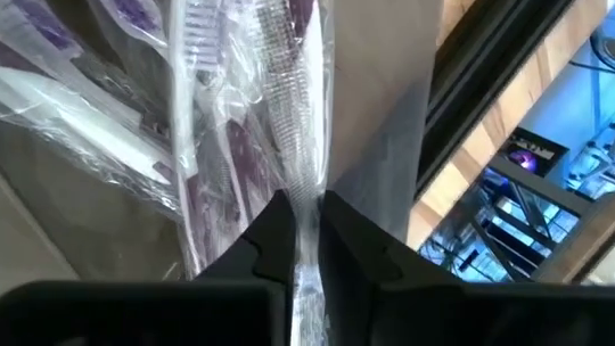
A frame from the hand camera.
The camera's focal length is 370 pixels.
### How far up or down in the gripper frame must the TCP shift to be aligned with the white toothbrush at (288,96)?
Up by 3.0 centimetres.

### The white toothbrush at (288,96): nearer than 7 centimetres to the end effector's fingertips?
Yep.

